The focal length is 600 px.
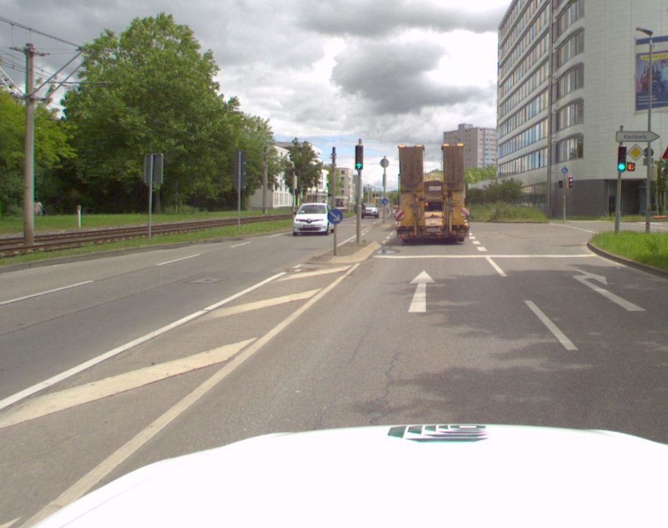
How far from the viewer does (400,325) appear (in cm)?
744

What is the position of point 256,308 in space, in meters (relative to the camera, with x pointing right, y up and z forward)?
(-1.04, -0.61, 9.19)

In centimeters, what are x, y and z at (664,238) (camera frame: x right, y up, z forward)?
(893, 61, 1503)

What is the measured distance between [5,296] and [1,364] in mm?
5369

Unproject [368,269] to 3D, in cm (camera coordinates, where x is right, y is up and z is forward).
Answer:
(87, -10, 1373)

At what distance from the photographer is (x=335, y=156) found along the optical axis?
7298 cm

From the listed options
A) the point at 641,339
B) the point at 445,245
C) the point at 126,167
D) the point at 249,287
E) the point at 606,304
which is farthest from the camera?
the point at 126,167

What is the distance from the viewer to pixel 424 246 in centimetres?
2013

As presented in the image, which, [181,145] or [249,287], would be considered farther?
[181,145]

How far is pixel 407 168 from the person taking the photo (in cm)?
2004

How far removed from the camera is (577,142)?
52.8m

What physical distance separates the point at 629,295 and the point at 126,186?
50.9 meters

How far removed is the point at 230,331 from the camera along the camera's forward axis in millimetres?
7389

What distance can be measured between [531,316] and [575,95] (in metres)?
52.1

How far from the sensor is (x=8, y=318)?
29.7 ft

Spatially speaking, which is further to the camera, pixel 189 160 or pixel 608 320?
pixel 189 160

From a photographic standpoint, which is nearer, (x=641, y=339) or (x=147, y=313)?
(x=641, y=339)

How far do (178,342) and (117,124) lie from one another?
52.9m

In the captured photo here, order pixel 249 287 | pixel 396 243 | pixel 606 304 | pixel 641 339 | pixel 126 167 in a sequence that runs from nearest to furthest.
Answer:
pixel 641 339
pixel 606 304
pixel 249 287
pixel 396 243
pixel 126 167

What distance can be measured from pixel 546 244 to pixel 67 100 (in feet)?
154

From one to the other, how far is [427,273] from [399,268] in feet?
4.04

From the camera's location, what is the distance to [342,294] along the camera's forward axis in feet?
33.3

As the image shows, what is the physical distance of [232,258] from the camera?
57.4ft
